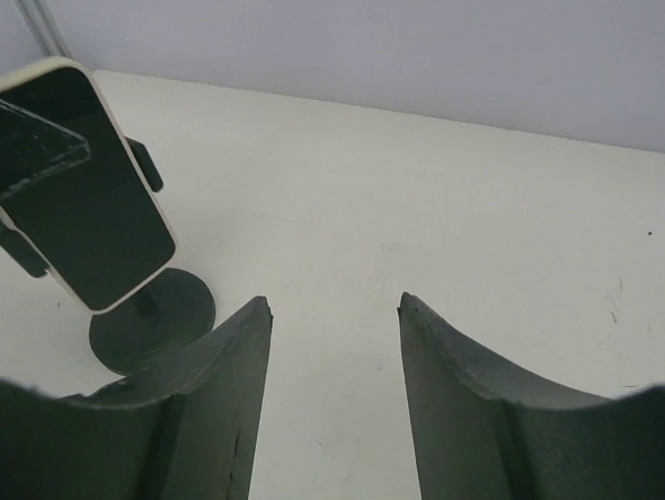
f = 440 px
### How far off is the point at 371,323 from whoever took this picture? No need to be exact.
About 41 cm from the camera.

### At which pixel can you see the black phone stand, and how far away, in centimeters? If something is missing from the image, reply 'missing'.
151,316, 39 cm

